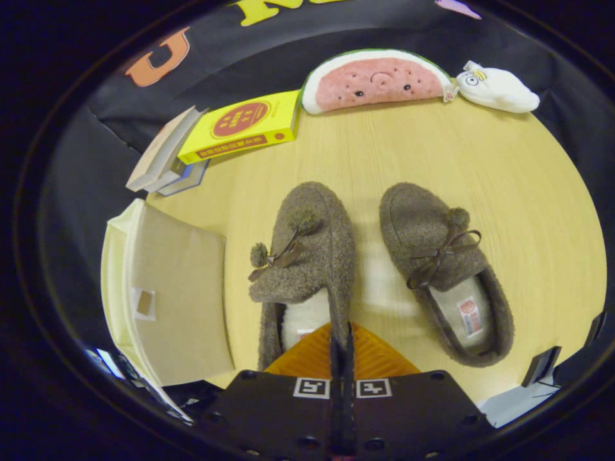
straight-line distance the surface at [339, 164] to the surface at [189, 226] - 25.1cm.
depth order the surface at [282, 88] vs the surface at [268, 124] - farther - The surface at [282, 88].
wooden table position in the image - [510, 192]
